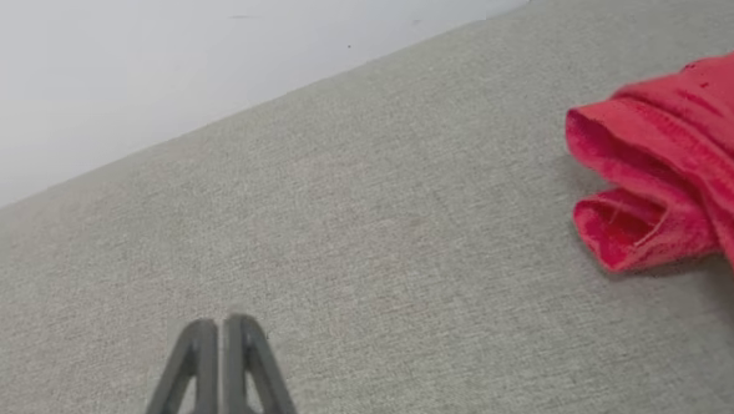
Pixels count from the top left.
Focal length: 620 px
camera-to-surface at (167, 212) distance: 332 millimeters
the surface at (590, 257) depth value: 242 millimeters
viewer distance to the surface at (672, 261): 231 millimeters
